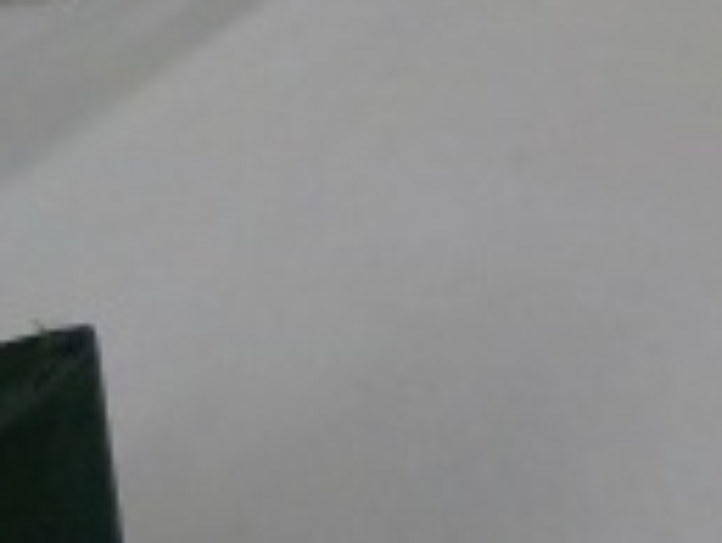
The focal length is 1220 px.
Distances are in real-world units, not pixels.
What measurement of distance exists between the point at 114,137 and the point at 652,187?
85 mm

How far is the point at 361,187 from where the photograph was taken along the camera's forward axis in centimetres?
19.4

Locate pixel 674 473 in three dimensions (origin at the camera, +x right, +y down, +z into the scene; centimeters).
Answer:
(4.2, 2.7, 15.6)

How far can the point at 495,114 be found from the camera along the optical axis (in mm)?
205

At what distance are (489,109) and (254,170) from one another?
41 mm

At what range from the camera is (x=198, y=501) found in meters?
0.16

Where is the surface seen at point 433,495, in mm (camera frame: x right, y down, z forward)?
(10, 29, 156)

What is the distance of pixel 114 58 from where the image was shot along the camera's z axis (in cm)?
21.5

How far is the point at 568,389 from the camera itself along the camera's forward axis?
6.55 inches

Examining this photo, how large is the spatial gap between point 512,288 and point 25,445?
10.8cm

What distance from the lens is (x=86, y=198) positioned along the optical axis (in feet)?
0.64

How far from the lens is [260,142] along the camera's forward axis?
0.20 metres

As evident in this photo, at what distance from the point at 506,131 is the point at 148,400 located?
7.4cm

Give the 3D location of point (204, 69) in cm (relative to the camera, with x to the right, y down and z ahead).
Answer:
(-2.5, -3.4, 21.3)

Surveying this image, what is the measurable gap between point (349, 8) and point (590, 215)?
2.55 inches

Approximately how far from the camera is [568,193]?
0.631 feet

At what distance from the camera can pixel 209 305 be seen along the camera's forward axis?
17.8 cm
